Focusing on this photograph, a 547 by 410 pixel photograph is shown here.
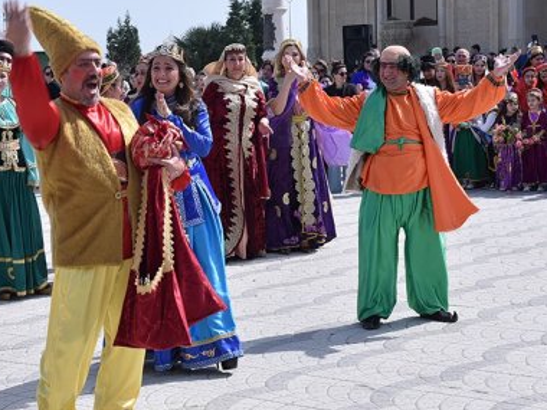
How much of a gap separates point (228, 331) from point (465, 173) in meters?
10.4

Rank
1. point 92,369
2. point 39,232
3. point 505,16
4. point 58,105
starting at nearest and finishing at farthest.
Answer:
1. point 58,105
2. point 92,369
3. point 39,232
4. point 505,16

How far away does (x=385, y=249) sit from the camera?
825 cm

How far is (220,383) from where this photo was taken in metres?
6.86

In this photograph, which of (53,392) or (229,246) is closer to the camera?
(53,392)

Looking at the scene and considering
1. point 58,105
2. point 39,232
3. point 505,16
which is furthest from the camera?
point 505,16

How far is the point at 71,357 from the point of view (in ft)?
18.2

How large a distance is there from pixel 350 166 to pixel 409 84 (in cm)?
65

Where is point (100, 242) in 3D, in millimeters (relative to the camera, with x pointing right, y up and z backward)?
(-754, -162, -5579)

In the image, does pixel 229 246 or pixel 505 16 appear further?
pixel 505 16

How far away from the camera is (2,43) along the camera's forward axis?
32.3 feet

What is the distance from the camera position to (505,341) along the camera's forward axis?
7.64 m

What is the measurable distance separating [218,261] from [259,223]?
415 centimetres

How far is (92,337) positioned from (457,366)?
2.32 meters

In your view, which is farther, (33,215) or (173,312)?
(33,215)

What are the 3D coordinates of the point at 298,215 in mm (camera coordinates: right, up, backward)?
(229, -92, -11760)

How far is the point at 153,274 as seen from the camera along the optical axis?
5740 millimetres

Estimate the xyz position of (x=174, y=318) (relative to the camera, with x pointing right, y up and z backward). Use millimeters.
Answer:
(-439, -507, -5728)

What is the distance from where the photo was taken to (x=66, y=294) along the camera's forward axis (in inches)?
219

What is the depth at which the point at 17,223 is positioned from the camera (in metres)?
9.65

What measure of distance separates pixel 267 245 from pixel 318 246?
56 cm

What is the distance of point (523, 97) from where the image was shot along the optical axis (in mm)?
17075

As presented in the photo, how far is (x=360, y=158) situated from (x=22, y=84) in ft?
11.5
